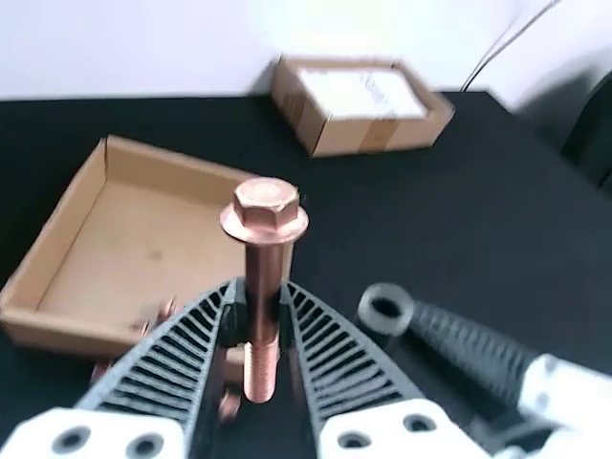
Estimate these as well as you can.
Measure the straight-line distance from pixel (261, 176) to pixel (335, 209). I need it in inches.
About 3.1 in.
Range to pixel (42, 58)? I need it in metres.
About 0.375 m.
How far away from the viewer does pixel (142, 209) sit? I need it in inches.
About 13.6 in.
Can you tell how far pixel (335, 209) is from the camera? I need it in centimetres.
About 42.1 cm.
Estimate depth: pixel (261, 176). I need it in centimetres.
About 41.9 cm.
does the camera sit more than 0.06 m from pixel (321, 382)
Yes.
